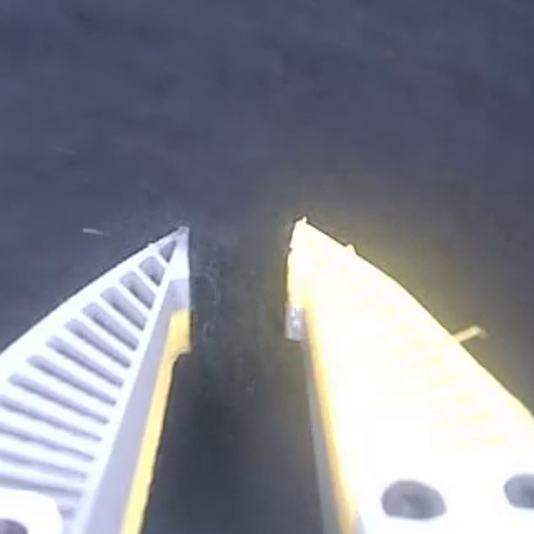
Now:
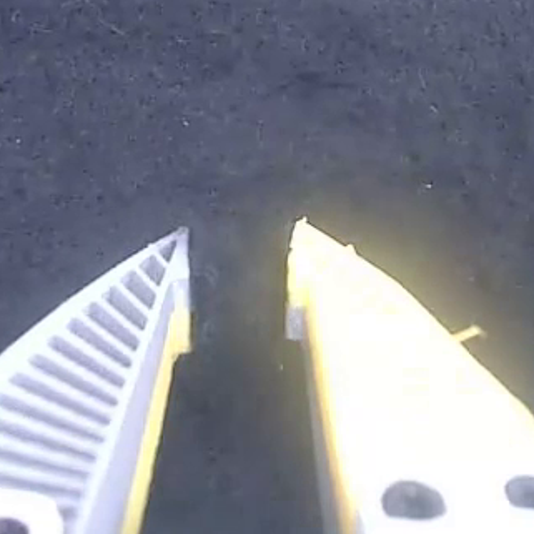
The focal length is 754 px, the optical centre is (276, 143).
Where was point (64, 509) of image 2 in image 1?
on the gripper
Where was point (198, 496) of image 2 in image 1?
hidden
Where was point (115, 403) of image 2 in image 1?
on the gripper
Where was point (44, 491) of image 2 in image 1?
on the gripper
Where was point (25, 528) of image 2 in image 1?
on the gripper
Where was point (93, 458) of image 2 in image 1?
on the gripper
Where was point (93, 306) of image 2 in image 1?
on the gripper
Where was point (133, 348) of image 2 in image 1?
on the gripper
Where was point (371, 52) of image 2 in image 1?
out of view
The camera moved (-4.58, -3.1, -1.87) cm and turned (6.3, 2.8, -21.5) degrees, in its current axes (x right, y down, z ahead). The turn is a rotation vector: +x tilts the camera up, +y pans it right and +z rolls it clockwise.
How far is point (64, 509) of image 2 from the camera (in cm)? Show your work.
In image 1: it moves with the camera, so can't triangulate
Estimated depth ≈ 7.5 cm
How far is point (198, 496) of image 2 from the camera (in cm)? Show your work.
In image 1: hidden, so can't triangulate
Estimated depth ≈ 15.2 cm
